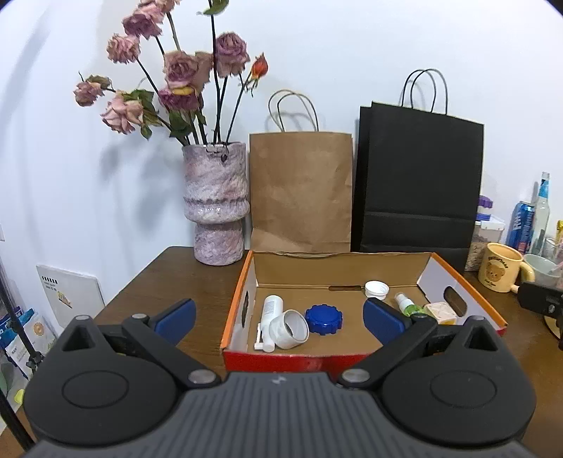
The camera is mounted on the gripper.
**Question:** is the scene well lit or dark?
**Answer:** it's well lit, with bright light on the white wall.

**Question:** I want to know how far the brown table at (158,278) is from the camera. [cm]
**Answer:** Roughly 46.4 centimeters from the viewpoint.

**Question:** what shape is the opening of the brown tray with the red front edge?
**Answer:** it's roughly rectangular.

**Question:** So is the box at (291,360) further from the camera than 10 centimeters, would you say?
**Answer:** yes

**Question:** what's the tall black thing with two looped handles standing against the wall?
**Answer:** a black paper bag

